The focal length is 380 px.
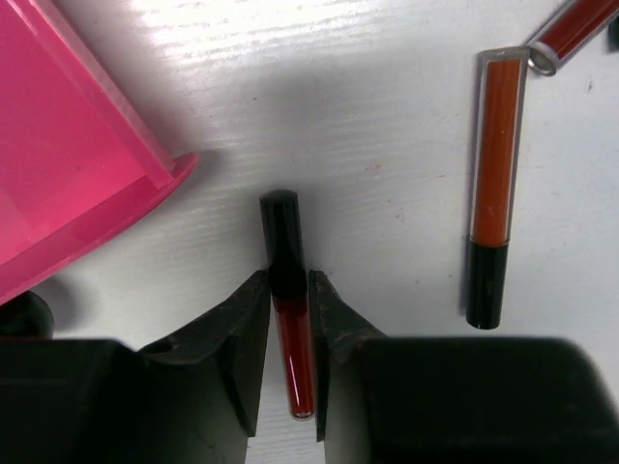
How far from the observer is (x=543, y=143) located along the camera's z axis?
0.133 metres

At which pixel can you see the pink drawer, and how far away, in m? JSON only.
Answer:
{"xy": [68, 145], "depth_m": 0.118}

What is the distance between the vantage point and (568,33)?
11.1 cm

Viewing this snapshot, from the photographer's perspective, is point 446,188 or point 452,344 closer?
point 452,344

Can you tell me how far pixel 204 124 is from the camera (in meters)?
0.123

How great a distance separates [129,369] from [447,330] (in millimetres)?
155

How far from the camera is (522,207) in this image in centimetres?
14.2

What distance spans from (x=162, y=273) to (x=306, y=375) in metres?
0.071

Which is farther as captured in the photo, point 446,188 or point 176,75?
point 446,188

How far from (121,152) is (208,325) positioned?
0.067 meters

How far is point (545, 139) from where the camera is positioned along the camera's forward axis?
0.132 meters

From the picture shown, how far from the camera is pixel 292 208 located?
129mm

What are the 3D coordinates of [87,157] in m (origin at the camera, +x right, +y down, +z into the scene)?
(-0.068, -0.025, 0.120)

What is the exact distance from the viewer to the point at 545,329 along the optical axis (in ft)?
0.553

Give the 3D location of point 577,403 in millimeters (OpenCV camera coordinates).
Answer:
(23, 14, 31)

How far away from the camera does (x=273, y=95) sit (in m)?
0.120

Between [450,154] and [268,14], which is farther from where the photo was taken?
[450,154]

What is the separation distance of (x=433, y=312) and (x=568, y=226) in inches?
2.44
